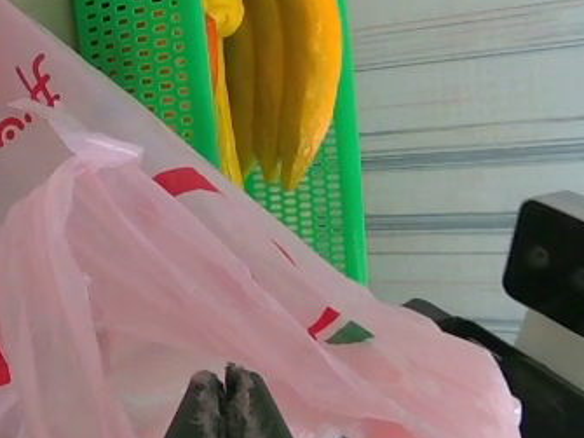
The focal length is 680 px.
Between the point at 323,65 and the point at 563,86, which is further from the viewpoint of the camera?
the point at 563,86

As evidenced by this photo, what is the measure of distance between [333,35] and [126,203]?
35.8 cm

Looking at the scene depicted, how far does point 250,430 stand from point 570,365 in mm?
222

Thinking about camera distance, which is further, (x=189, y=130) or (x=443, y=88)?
(x=443, y=88)

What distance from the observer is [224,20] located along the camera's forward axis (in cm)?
41.6

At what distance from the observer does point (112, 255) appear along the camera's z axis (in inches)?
5.16

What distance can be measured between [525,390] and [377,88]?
0.579 m

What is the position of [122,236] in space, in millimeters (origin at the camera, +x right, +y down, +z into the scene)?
(-33, 3, 131)

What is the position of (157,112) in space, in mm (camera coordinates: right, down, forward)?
(-68, -54, 336)

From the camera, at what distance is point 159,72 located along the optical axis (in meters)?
0.332

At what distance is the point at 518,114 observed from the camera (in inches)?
29.23

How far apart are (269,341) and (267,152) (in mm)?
385

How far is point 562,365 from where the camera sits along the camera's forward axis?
0.884 feet

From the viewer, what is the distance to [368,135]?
2.610 feet

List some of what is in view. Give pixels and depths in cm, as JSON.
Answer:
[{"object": "green basket", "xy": [126, 0], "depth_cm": 33.9}]

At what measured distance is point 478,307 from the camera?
2.562 feet

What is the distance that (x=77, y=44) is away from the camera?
1.229ft

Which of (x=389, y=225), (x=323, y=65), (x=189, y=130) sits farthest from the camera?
(x=389, y=225)
